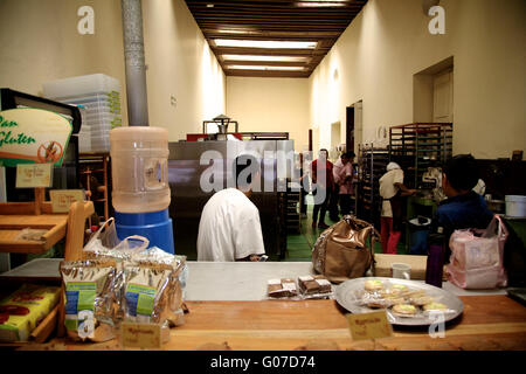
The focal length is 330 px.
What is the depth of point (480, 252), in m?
1.533
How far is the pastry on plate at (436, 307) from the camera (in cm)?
129.3
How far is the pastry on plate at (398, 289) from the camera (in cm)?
145.2
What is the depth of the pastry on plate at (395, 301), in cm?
133.8
